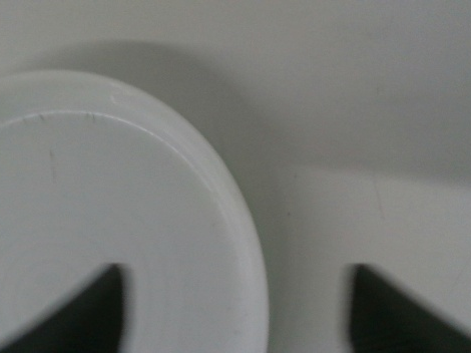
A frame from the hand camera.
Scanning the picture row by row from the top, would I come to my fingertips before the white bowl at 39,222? no
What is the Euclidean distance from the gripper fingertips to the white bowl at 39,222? ~4.4 in
